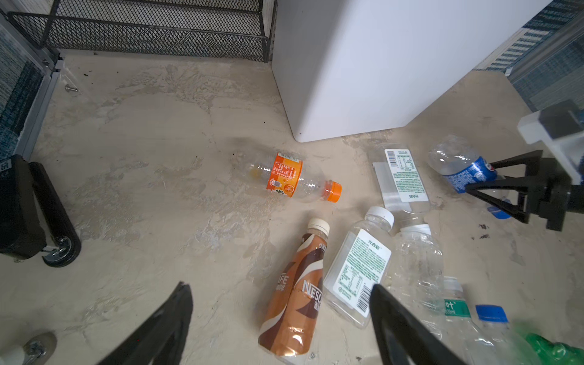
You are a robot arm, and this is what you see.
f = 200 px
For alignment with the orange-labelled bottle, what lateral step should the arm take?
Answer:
Right by 1 cm
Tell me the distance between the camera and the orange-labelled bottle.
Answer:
29 cm
